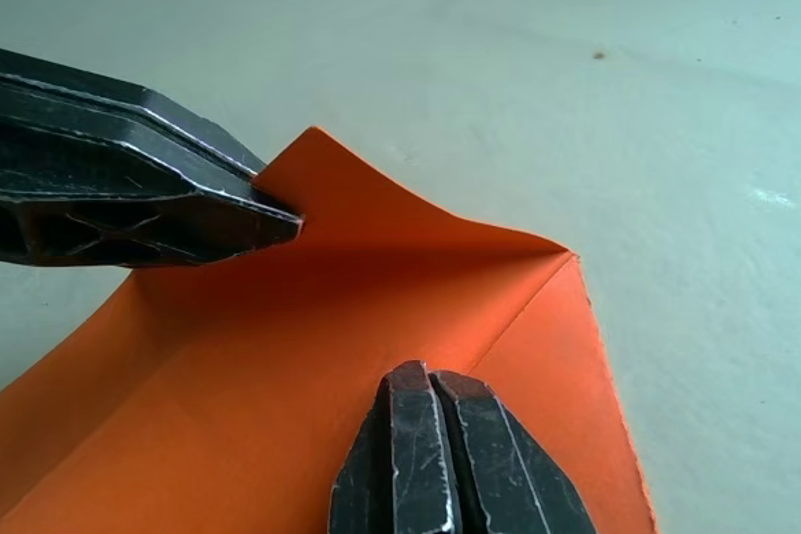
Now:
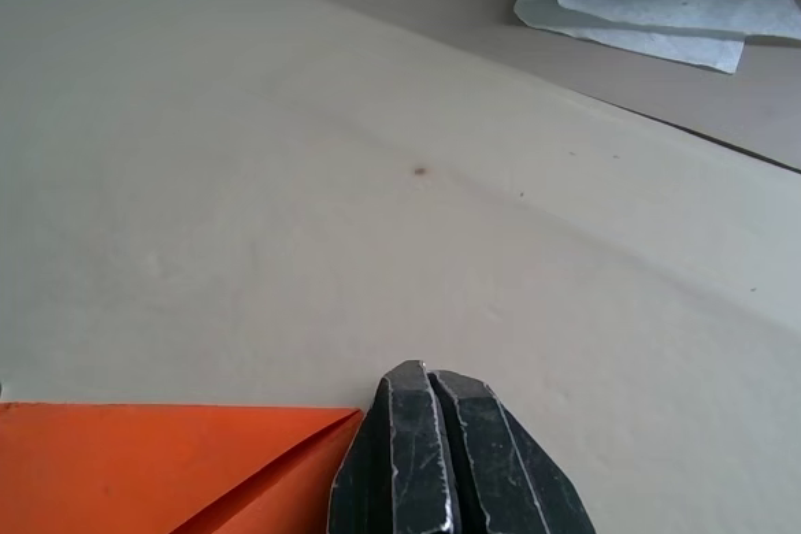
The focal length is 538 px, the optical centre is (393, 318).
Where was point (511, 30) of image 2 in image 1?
out of view
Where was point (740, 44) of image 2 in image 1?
out of view
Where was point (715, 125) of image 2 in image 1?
out of view
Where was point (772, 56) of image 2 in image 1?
out of view
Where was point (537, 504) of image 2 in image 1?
on the gripper
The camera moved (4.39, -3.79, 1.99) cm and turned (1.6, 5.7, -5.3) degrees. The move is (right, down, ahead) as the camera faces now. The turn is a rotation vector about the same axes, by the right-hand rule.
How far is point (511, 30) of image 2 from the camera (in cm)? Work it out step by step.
Same point in image 1: out of view, so can't triangulate
Estimated depth: about 18.8 cm
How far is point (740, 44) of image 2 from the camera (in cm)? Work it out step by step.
Same point in image 1: out of view, so can't triangulate
Estimated depth: about 17.4 cm
